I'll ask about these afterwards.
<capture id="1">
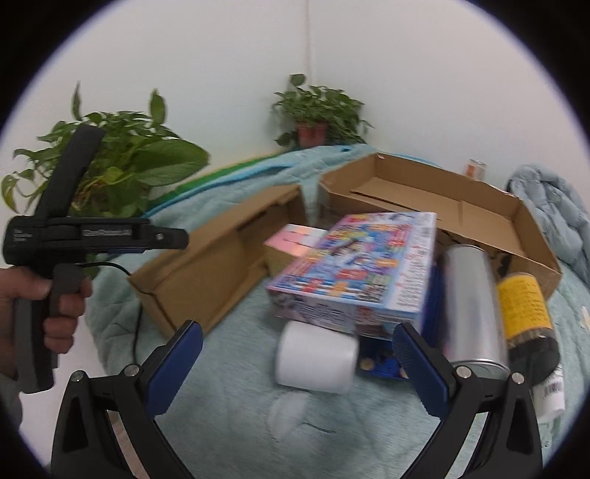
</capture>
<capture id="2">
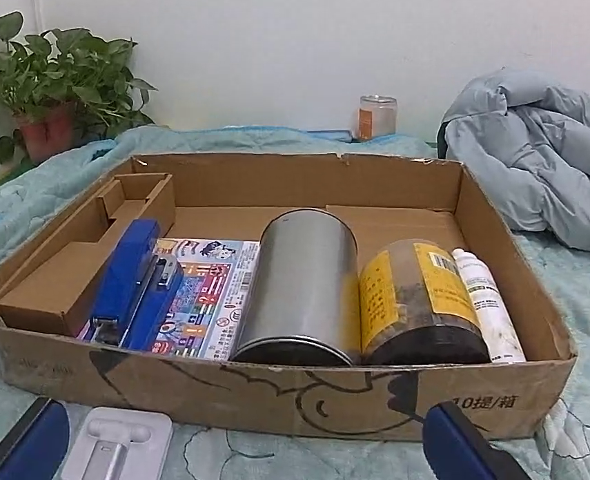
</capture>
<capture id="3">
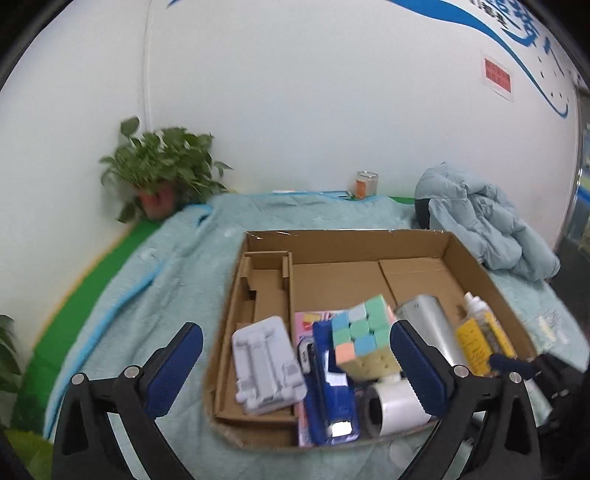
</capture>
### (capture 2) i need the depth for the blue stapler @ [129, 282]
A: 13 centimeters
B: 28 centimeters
B

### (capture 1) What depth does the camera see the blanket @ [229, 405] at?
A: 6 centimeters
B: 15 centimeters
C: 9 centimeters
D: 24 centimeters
B

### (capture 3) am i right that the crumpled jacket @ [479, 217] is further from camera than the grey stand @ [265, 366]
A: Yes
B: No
A

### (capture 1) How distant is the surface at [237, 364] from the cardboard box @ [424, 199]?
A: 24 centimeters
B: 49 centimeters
B

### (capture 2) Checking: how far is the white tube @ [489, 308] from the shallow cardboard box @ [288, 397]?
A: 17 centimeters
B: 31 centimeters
A

